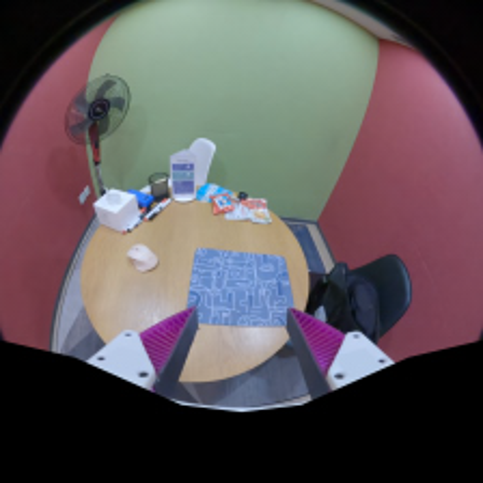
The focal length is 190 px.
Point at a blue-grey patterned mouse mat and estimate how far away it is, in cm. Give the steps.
Location: (238, 283)
Edges: (191, 284), (292, 295)
Size in pixels = sqrt((292 - 191)^2 + (295 - 284)^2) = 102 px
Actual size ≈ 29.7 cm
Depth = focal length * actual size / size in pixels = 190 * 29.7 / 102 = 55.3 cm
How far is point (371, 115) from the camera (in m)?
1.006
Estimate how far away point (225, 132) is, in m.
1.267
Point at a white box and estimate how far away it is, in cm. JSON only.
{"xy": [113, 208], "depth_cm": 52.8}
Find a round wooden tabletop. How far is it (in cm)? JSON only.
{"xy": [130, 302], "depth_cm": 42.5}
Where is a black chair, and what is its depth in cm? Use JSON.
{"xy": [393, 290], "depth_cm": 61.3}
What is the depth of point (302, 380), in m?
0.930
